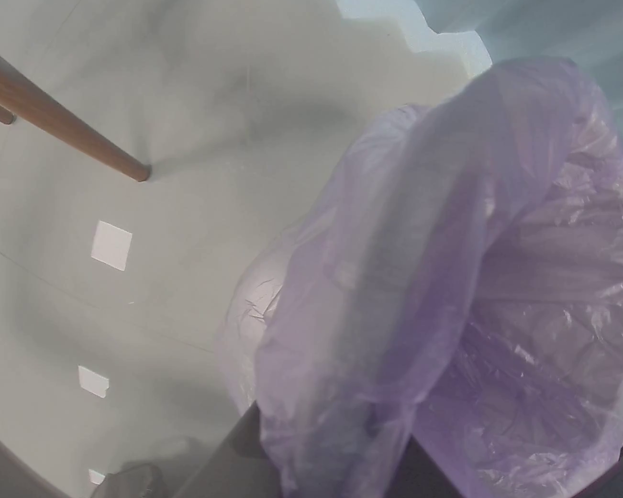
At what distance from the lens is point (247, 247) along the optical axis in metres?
0.387

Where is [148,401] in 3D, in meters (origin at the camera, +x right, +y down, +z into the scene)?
(-0.308, 0.293, 0.375)

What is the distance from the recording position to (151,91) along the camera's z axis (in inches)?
12.75

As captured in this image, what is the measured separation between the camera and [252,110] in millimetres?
362

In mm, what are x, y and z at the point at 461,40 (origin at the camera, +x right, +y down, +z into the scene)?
(360, -493, 414)

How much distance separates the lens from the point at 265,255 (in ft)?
1.279

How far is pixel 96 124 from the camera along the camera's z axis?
31.1 cm

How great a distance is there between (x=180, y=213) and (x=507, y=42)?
743mm

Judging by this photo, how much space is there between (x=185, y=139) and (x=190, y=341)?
13.12 inches

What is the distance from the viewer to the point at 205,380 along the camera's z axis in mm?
394

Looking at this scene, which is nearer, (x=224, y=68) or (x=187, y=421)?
(x=224, y=68)

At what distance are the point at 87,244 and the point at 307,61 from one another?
0.497m

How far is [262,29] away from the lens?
0.345 metres

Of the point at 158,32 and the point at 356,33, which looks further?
the point at 356,33

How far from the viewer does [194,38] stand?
32.4cm

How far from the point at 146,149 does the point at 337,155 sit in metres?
0.318

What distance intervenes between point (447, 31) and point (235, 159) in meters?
0.509

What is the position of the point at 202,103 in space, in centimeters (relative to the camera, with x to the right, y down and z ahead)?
(-17.9, -23.6, 34.5)

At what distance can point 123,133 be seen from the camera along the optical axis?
1.064ft

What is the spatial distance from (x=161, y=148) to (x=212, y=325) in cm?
30.1

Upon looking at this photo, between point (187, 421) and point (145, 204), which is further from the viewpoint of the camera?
point (187, 421)
